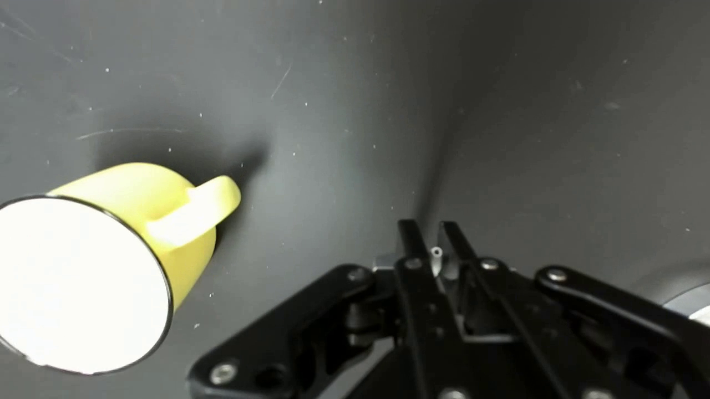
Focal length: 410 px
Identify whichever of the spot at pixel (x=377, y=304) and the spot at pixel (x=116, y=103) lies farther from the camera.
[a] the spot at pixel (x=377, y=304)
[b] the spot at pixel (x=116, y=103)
b
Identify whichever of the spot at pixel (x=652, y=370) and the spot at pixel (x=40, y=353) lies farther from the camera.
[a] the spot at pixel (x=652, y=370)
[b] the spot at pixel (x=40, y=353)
b
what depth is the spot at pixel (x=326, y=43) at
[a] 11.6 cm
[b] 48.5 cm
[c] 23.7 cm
c
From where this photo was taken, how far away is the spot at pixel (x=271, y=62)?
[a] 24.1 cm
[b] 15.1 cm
a
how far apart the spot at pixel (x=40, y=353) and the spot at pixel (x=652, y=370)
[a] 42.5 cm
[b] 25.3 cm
b
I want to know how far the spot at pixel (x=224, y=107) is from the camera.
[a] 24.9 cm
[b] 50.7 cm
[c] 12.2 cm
a
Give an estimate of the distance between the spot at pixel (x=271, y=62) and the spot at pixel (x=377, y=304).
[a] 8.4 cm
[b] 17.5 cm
b
